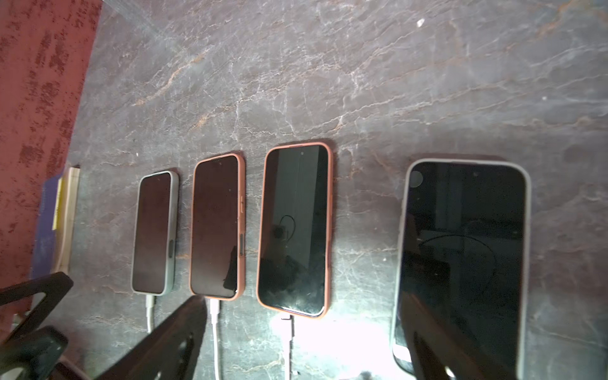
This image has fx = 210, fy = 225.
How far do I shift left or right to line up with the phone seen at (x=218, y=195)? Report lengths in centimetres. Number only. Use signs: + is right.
-9.9
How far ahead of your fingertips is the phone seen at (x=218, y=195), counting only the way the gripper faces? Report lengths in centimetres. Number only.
16.1
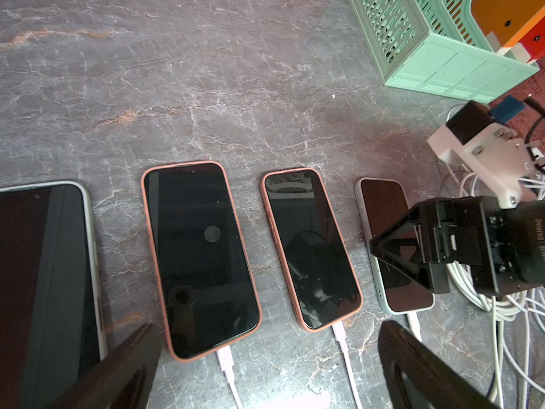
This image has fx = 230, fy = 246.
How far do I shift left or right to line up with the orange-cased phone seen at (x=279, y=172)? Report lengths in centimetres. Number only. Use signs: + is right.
1.1
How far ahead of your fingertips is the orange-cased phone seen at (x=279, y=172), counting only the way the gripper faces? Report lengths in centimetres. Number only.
17.4
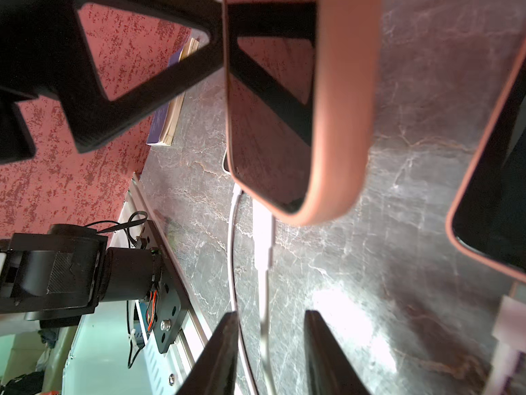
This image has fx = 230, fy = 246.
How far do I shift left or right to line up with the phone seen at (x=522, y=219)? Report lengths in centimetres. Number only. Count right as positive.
10.1
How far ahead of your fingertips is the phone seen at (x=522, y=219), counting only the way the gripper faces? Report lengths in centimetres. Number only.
1.6
